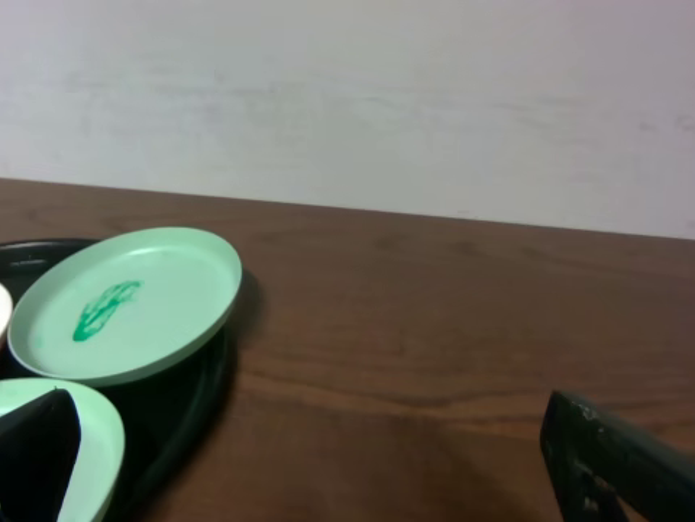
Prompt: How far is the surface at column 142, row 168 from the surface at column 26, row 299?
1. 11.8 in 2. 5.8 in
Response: 1

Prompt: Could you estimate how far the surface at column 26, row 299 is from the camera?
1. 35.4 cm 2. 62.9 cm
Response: 1

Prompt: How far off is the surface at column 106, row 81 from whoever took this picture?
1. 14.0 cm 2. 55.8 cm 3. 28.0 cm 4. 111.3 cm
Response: 2

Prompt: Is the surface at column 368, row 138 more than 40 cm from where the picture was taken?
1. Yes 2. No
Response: 1

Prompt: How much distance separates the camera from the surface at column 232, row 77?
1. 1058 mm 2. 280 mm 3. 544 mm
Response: 3

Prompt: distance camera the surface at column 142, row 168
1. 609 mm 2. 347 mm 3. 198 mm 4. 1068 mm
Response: 1

